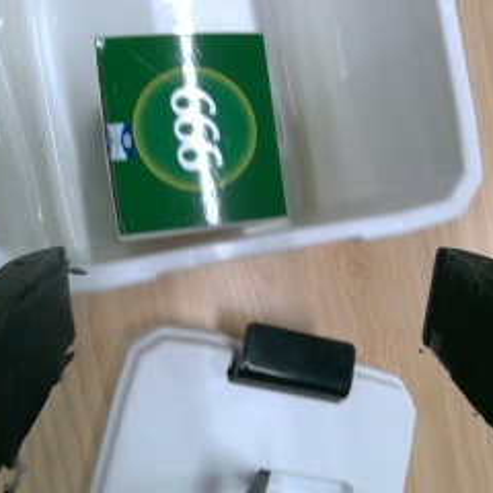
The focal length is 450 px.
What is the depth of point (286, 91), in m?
0.29
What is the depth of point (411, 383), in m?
0.30
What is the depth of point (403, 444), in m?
0.26
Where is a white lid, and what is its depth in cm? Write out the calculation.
Pixel: (190, 432)
Endpoints: (109, 409), (413, 409)
Size in pixels = 413 − 109 = 304 px
True size ≈ 17.7 cm
Depth = focal length × true size ÷ size in pixels = 450 × 17.7 ÷ 304 = 26.2 cm
